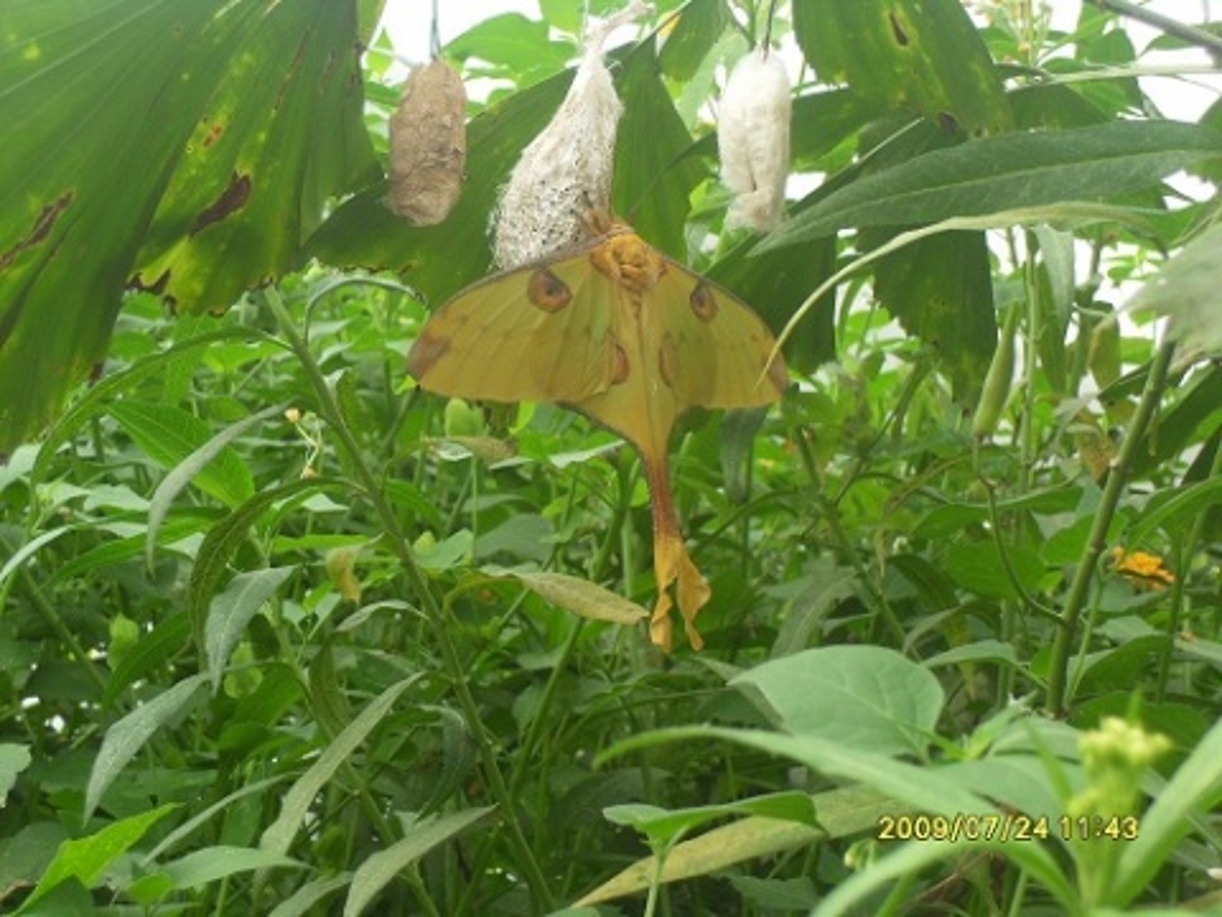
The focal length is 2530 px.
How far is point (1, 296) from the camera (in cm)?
126.7
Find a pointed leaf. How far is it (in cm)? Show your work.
Pixel: (752, 841)
Opposite edges: (579, 902), (892, 801)
Apparent size = √((892 − 579)² + (902 − 801)²) = 329 px
Real size ≈ 12.7 cm
Distance from the camera = focal length × real size ÷ apparent size = 2530 × 12.7 ÷ 329 = 97.7 cm
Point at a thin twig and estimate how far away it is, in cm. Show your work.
Pixel: (1103, 528)
Opposite edges: (1050, 711), (1164, 345)
Apparent size = √((1164 − 1050)² + (711 − 345)²) = 383 px
Real size ≈ 16.4 cm
Distance from the camera = focal length × real size ÷ apparent size = 2530 × 16.4 ÷ 383 = 108.3 cm
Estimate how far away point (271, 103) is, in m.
1.34
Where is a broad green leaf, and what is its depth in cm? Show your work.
Pixel: (833, 765)
Opposite edges: (614, 745), (996, 811)
Apparent size = √((996 − 614)² + (811 − 745)²) = 388 px
Real size ≈ 11.1 cm
Distance from the camera = focal length × real size ÷ apparent size = 2530 × 11.1 ÷ 388 = 72.4 cm
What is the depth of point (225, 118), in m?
1.32
